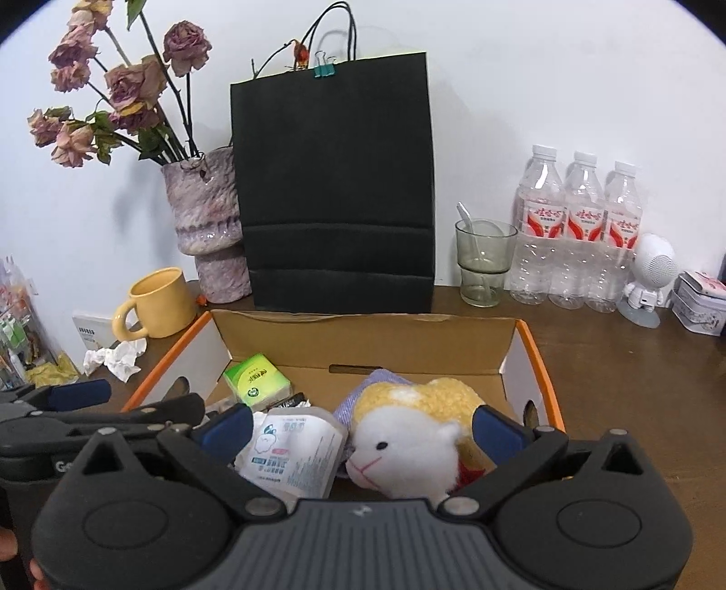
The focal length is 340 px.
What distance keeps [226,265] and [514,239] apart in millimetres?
423

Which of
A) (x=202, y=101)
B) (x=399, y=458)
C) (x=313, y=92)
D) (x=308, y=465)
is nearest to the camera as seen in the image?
(x=399, y=458)

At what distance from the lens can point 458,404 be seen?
0.237 metres

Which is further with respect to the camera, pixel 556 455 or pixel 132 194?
pixel 132 194

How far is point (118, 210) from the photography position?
60.8cm

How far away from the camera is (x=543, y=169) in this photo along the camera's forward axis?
36.2cm

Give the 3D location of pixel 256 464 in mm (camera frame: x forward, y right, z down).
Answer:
(211, -74, 94)

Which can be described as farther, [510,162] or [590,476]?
[510,162]

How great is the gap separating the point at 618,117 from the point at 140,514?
581 mm

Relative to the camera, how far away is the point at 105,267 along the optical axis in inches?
28.35

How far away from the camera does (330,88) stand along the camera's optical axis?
314 millimetres

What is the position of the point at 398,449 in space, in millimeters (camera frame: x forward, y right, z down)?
(170, 18, 65)

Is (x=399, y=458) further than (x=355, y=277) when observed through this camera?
No

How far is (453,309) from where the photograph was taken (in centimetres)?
46.3

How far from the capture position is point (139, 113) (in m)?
0.277

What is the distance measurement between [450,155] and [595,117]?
0.231 m

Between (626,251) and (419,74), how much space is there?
36.3cm

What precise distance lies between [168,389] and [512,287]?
45.3 centimetres

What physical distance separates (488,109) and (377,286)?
29.3 centimetres

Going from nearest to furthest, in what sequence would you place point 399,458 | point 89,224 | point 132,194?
point 399,458, point 132,194, point 89,224

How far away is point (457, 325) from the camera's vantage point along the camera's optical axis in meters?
0.312

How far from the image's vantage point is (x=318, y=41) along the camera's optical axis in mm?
353

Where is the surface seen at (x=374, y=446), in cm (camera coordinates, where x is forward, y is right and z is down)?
(17.7, 0.5, 6.5)
